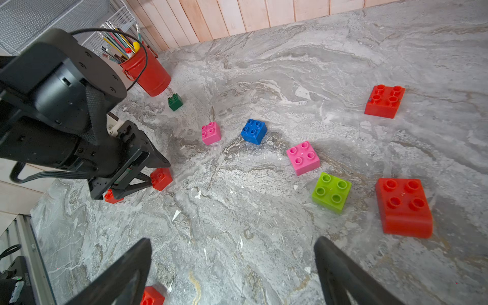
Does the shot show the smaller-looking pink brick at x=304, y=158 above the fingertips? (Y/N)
Y
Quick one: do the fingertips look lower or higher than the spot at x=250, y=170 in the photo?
lower
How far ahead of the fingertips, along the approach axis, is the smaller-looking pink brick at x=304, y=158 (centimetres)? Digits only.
14
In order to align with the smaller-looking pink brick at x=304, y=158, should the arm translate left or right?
right
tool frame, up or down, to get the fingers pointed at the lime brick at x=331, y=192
down
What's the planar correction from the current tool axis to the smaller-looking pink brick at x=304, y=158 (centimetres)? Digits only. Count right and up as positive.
[9, -2]
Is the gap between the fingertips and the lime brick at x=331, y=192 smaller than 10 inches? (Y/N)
Y
